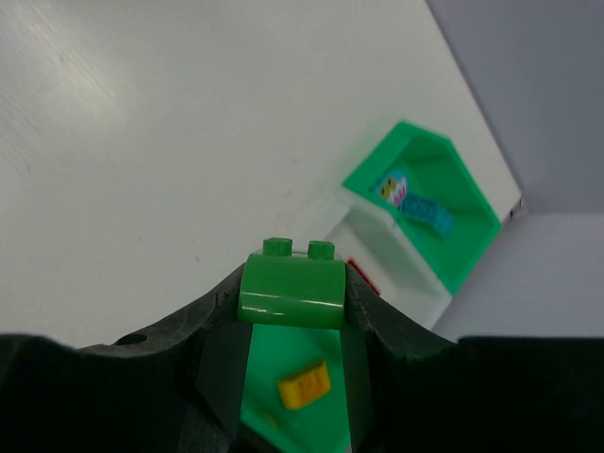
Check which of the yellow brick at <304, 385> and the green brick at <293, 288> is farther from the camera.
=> yellow brick
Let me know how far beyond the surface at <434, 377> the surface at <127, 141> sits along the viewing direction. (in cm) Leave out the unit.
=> 30.5
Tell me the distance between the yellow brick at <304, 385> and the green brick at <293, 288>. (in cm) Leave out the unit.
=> 33.0
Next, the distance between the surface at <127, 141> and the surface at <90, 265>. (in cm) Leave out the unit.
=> 12.0
